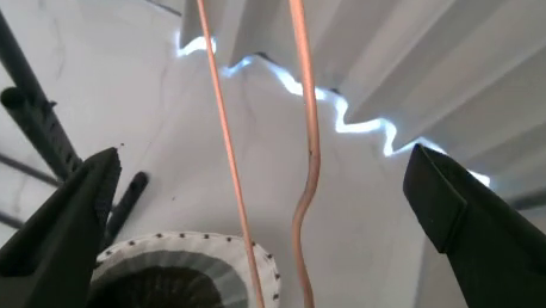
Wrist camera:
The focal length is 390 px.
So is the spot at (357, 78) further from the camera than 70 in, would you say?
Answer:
No
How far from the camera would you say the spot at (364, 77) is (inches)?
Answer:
47.6
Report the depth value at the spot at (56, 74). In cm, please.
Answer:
114.4
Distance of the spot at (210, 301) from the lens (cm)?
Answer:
92.1
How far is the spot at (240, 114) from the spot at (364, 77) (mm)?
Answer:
401
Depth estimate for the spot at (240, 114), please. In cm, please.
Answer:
126.7
